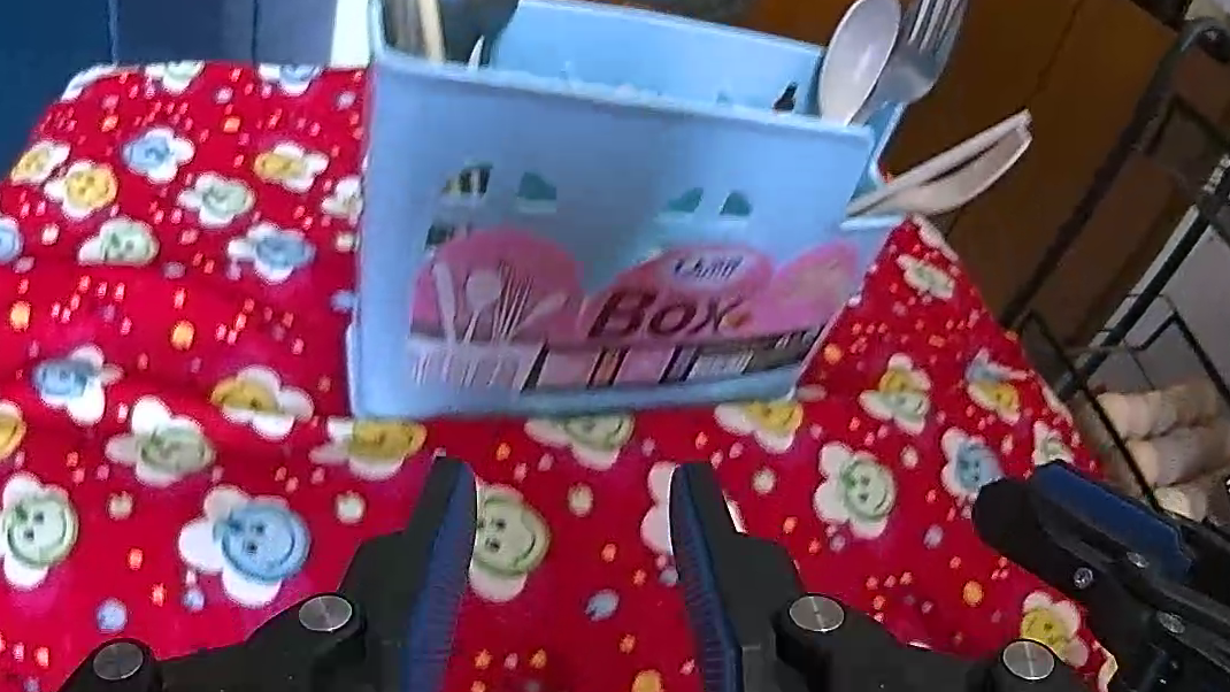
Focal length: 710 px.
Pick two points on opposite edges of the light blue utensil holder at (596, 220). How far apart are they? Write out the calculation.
Real size ≈ 14.1 cm
Opposite edges: (622, 8), (627, 408)
Size in pixels = √((627 - 622)² + (408 - 8)²) = 400 px
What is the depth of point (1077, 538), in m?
0.133
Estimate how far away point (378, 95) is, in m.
0.163
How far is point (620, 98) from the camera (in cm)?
17.0
